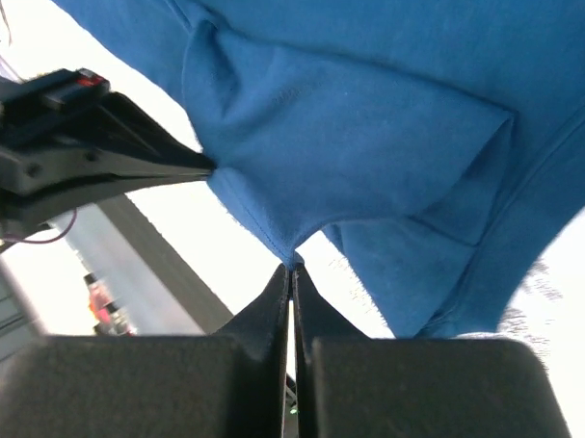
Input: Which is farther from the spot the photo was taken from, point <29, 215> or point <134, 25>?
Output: point <134, 25>
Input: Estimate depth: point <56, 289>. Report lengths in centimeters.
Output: about 220.6 centimetres
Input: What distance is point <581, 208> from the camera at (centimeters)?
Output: about 14.7 centimetres
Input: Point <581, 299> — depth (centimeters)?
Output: about 16.4 centimetres
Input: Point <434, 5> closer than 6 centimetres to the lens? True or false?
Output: false
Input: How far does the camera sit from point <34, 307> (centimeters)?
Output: about 227.8 centimetres
